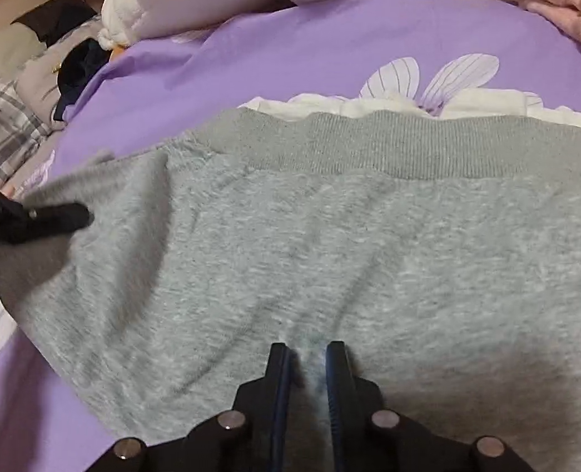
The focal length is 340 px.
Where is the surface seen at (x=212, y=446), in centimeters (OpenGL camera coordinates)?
(-1.9, -4.8, -6.6)

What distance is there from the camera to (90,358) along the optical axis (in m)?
0.14

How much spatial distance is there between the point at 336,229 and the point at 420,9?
0.31m

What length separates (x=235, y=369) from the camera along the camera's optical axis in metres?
0.12

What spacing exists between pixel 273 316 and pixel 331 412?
0.176 feet

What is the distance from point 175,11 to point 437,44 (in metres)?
0.34

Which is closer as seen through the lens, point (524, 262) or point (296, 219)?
point (524, 262)

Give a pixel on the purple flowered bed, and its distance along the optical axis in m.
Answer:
(311, 56), 0.335 m

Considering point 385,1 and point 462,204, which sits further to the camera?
point 385,1

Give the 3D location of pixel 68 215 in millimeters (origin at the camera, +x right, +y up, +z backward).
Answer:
(-137, 16, -178)

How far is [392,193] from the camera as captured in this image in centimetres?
15.1

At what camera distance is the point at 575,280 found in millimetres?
92

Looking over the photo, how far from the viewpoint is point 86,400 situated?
0.408 ft

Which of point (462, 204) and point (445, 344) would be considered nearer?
point (445, 344)

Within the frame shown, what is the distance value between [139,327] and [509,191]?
0.18 metres

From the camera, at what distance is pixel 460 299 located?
0.11 metres

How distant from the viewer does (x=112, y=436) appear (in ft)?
0.39

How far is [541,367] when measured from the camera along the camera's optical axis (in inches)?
3.20
